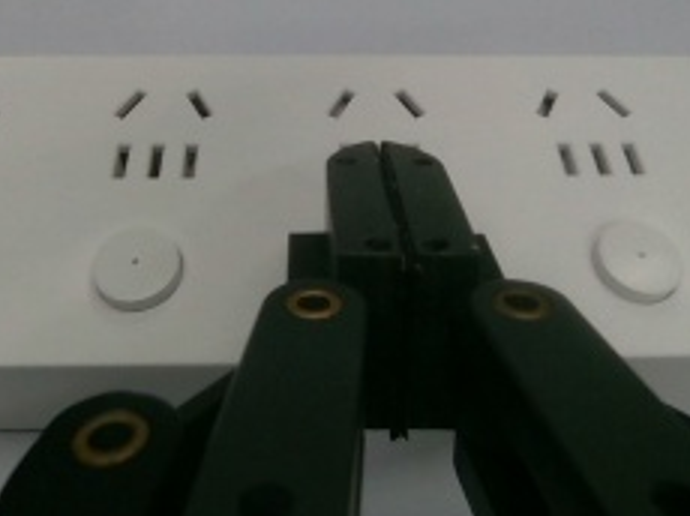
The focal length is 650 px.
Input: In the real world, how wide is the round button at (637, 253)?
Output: 14 mm
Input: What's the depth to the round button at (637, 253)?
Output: 109 mm
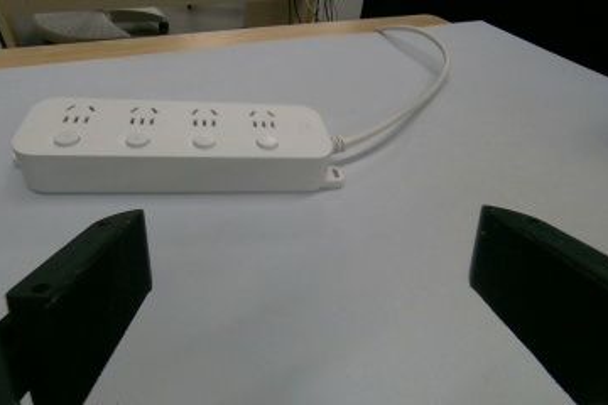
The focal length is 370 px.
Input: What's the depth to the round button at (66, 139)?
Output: 222 mm
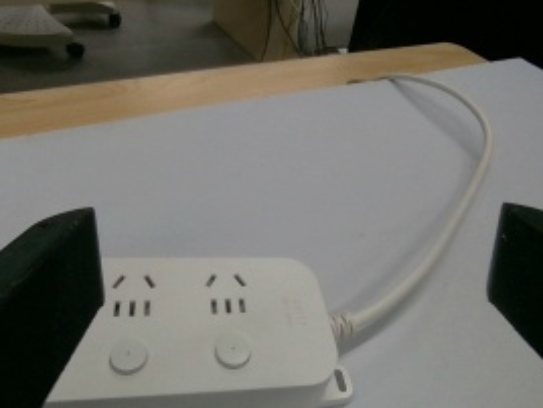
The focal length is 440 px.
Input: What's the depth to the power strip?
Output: 181 mm
